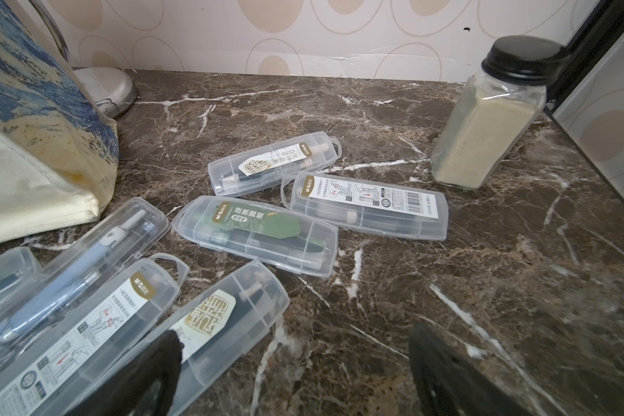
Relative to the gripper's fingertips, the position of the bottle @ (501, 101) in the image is higher.
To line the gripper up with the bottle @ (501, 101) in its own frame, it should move 0.142m to the right and 0.077m up.
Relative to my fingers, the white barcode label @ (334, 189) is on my right.
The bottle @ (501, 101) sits 0.160m from the camera.
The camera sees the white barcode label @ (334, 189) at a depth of 0.202m.
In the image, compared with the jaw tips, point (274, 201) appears higher.
